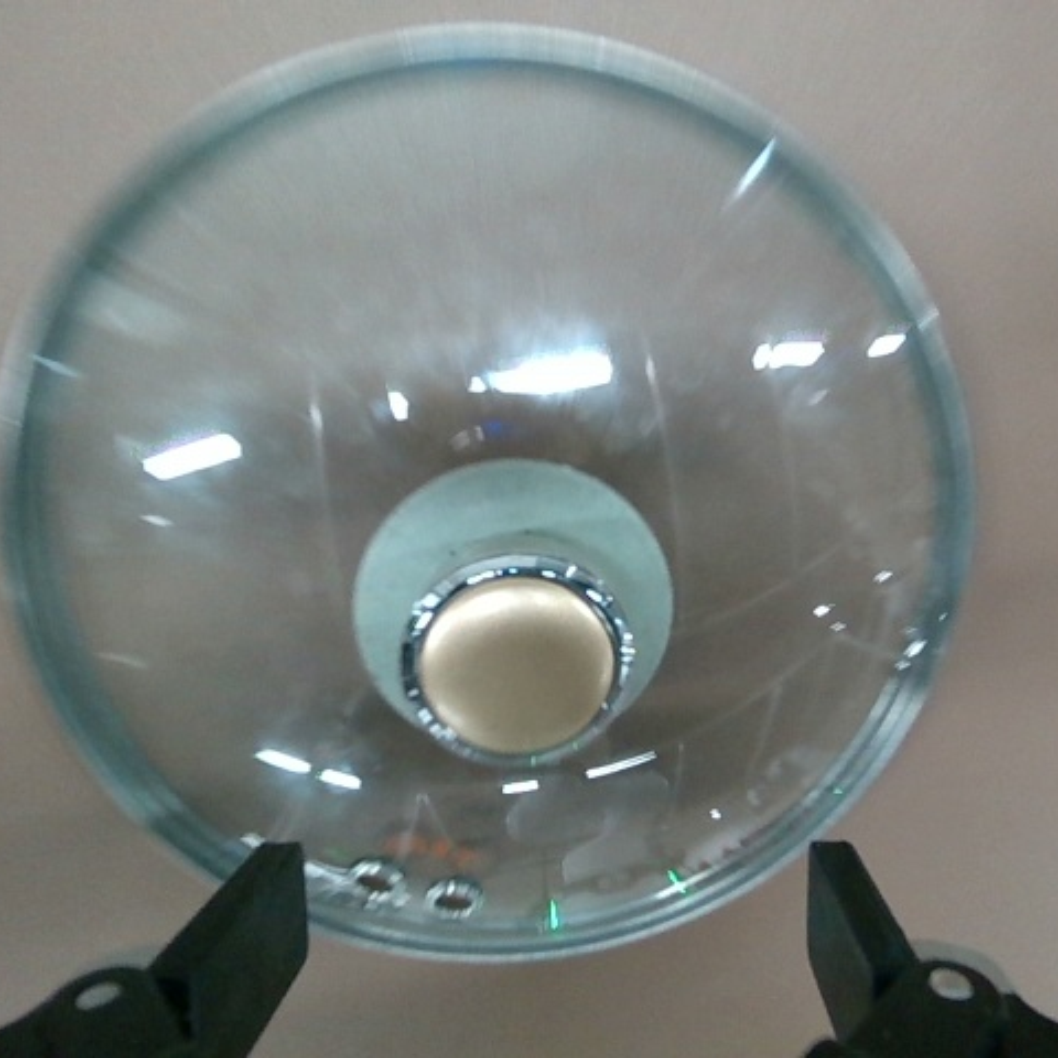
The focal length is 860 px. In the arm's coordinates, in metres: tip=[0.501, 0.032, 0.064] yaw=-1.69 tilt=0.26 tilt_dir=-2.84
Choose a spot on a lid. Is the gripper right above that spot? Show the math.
Lid: at (232, 441)
Going straight down, the gripper lands at: (545, 684)
Error right in the picture ≈ -0.073 m
Error up in the picture ≈ 0.070 m
Picture right, in the arm's axes = (cos(yaw), sin(yaw)) = (cos(-1.69), sin(-1.69)) = (-0.119, -0.993)
Picture up, in the arm's axes = (-sin(yaw), cos(yaw)) = (0.993, -0.119)
Move = error right × picture right + error up × picture up = -0.073 × (-0.119, -0.993) + 0.070 × (0.993, -0.119) = (0.078, 0.064) m
Goal = tip + move = (0.501, 0.032) + (0.078, 0.064) = (0.579, 0.096) m
Length of the move = √(0.078² + 0.064²) = 0.101 m
Lined up (within 0.02 m)? 0.101 ≥ 0.02, so no
